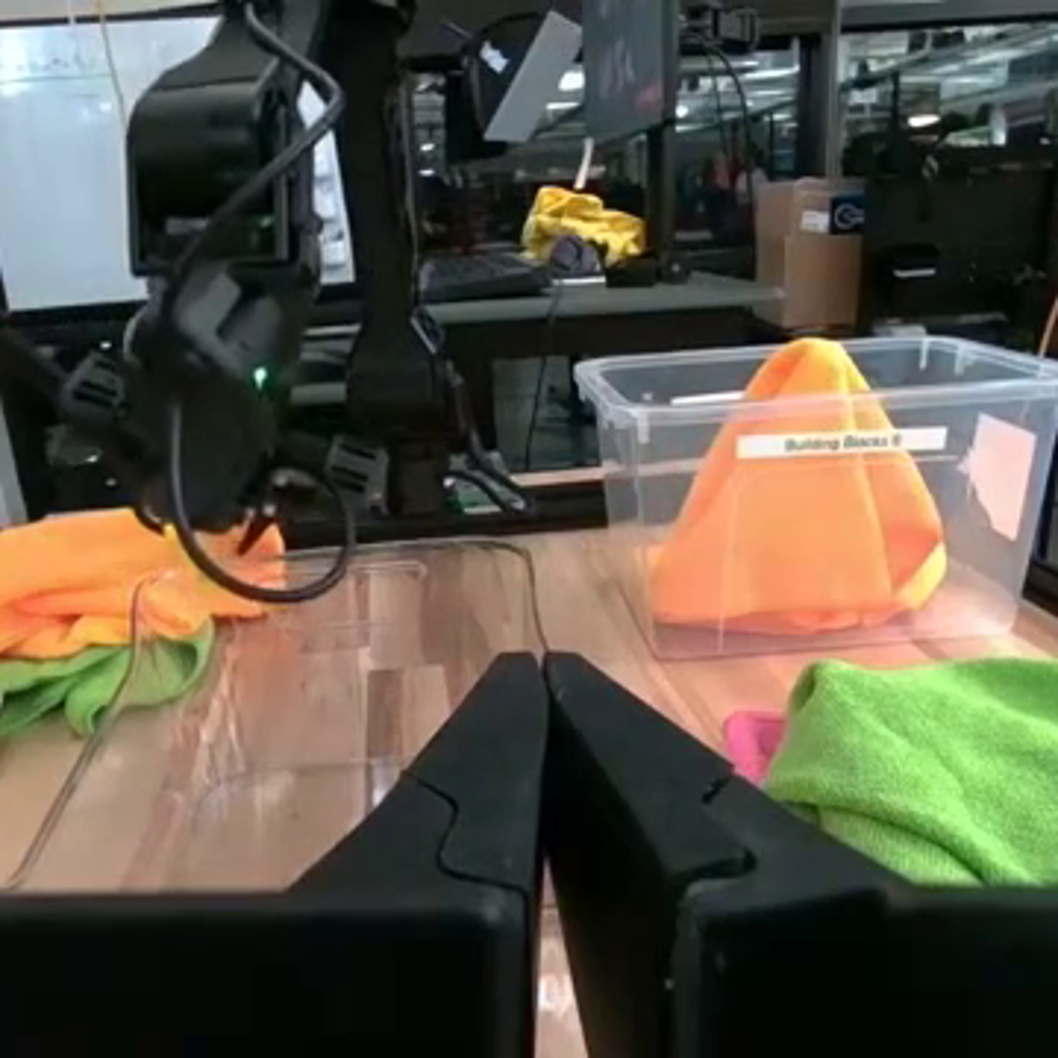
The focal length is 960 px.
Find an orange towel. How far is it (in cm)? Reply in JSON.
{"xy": [803, 548], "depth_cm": 51.2}
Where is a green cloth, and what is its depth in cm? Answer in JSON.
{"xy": [1000, 774], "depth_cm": 35.0}
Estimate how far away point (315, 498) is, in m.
0.545
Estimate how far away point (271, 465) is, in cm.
51.5
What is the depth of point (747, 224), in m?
2.790
